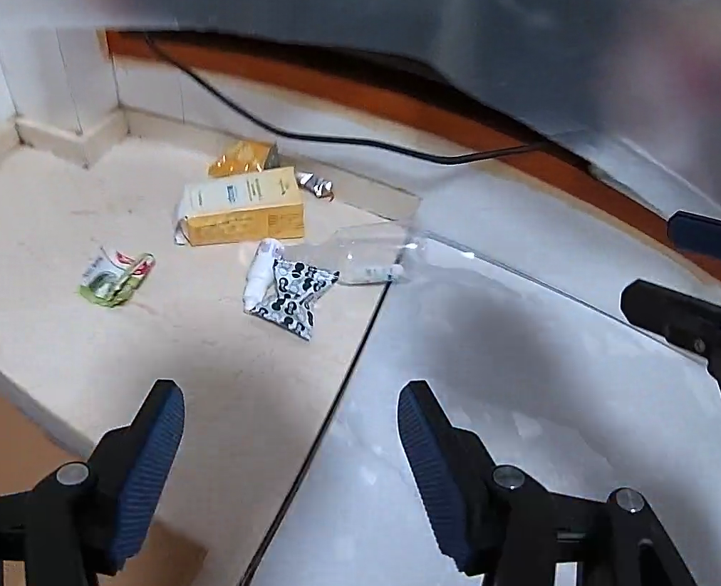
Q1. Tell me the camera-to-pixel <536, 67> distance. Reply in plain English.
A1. Roughly 26.6 cm.

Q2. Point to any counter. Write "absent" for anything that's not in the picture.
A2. <215, 366>

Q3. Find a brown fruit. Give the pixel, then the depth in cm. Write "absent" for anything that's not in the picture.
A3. absent

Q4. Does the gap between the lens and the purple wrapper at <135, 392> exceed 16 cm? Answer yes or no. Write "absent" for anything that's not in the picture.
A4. absent

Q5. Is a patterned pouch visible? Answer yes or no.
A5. Yes

